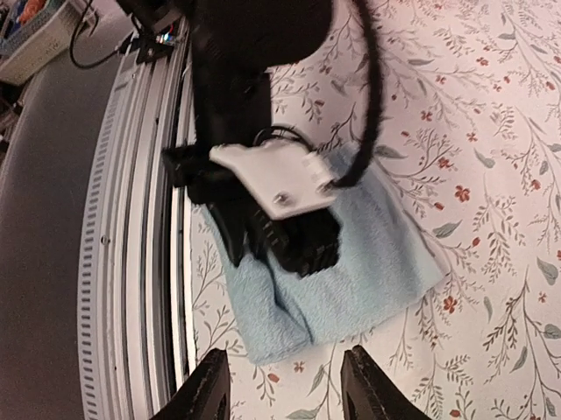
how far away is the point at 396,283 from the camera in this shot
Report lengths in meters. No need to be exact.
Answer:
0.24
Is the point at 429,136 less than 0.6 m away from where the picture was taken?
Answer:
Yep
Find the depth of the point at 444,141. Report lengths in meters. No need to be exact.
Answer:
0.27
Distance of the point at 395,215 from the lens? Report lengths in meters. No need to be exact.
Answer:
0.26
